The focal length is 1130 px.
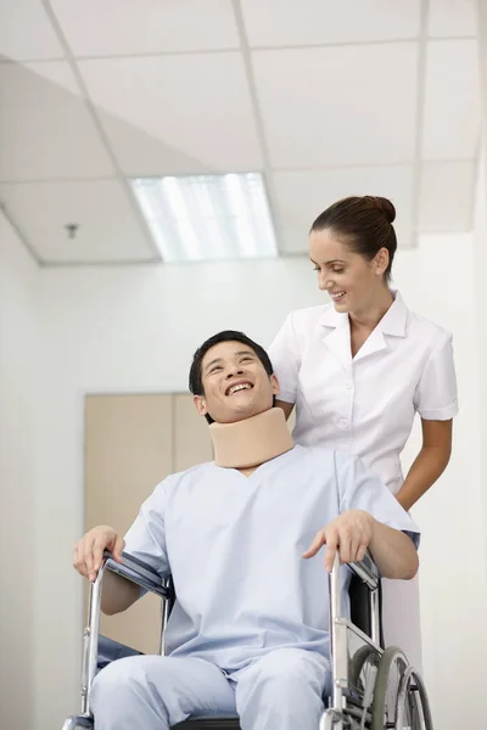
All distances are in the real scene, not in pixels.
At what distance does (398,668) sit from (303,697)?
0.96 ft

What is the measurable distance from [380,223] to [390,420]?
0.40 metres

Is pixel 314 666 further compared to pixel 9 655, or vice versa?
pixel 9 655

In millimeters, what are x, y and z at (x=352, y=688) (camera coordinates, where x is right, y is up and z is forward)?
(165, -490, 1710)

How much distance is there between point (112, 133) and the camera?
14.5 feet

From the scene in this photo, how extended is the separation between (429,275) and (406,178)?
2.07 ft

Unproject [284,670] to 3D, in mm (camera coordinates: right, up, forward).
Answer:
(61, -458, 1688)

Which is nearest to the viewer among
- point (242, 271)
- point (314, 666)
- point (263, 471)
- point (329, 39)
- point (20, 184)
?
point (314, 666)

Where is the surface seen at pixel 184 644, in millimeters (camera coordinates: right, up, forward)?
(-104, -491, 1985)

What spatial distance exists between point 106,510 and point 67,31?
8.21 feet

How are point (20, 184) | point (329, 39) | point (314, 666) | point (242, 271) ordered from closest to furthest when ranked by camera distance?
point (314, 666) < point (329, 39) < point (20, 184) < point (242, 271)

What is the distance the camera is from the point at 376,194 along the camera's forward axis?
16.6 feet

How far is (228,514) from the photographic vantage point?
2029 mm

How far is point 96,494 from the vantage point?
549cm

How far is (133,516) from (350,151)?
2063 millimetres

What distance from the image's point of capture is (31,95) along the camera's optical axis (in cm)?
416

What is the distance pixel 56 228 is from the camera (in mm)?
5324

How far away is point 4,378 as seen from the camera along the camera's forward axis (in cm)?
509

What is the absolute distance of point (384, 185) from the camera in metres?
4.95

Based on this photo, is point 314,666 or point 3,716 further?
point 3,716

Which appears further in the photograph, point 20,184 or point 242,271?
point 242,271

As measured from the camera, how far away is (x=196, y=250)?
5684 mm

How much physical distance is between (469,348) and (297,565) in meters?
3.39
